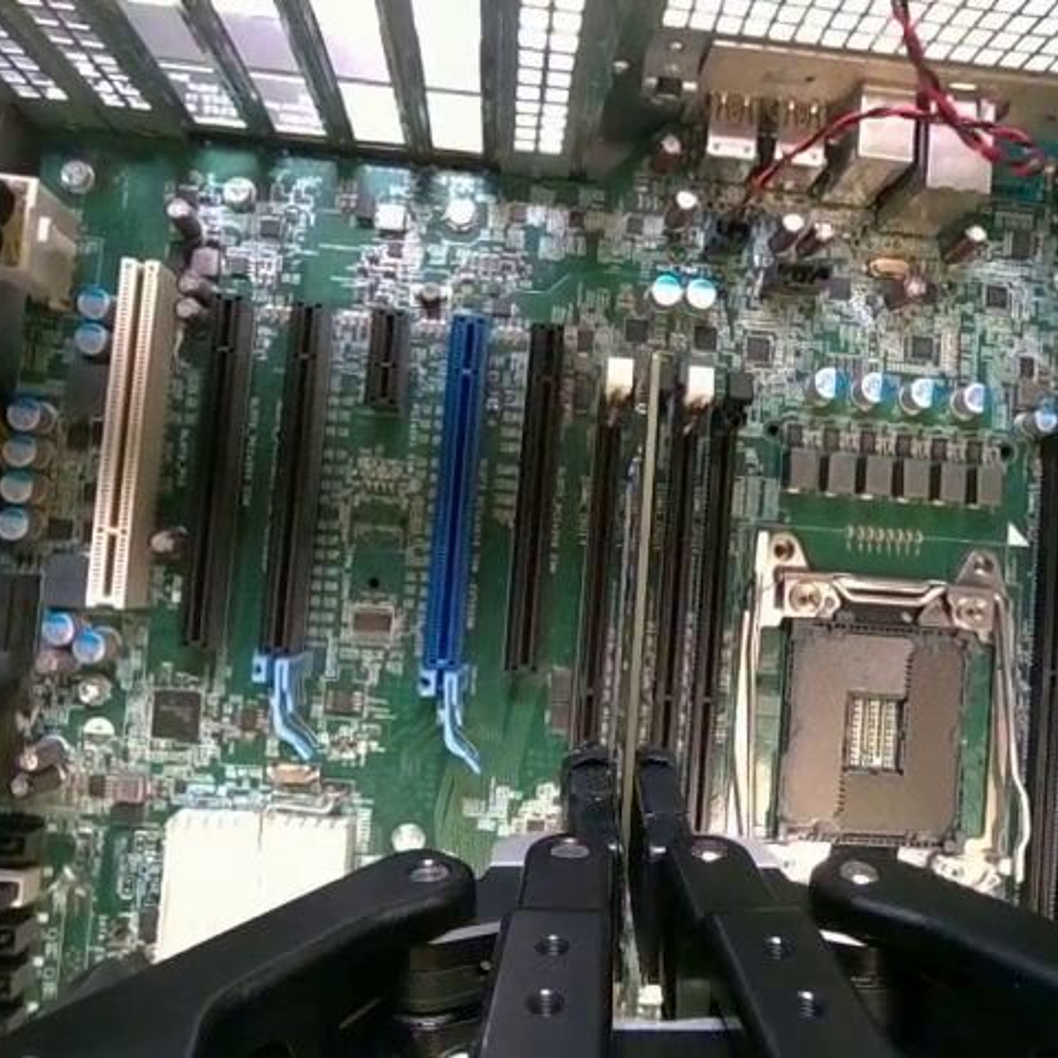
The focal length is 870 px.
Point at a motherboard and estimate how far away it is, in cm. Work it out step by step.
Pixel: (422, 483)
Endpoints: (6, 569), (1035, 597)
Span in pixels = √((1035 - 6)² + (597 - 569)²) = 1029 px
Actual span ≈ 27.3 cm
Depth = focal length · actual span / span in pixels = 870 · 27.3 / 1029 = 23.1 cm
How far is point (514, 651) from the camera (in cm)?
21.8
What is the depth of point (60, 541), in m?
0.221
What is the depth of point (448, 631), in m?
0.217
